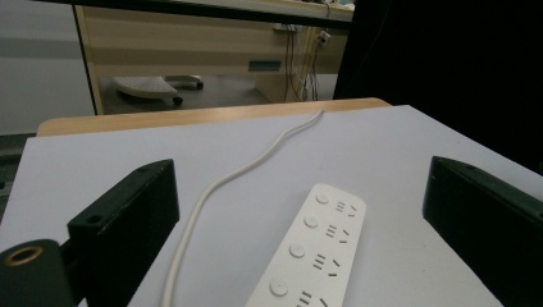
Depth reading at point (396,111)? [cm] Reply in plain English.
Roughly 69.0 centimetres from the viewpoint.
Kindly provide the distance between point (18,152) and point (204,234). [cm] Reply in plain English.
Somewhere around 143.0 centimetres.
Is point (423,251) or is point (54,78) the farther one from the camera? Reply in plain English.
Point (54,78) lies farther out.
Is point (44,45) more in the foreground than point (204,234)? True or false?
false
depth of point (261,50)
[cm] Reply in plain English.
Roughly 153.8 centimetres from the viewpoint.
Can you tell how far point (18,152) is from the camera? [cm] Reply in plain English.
Close to 124.1 centimetres.
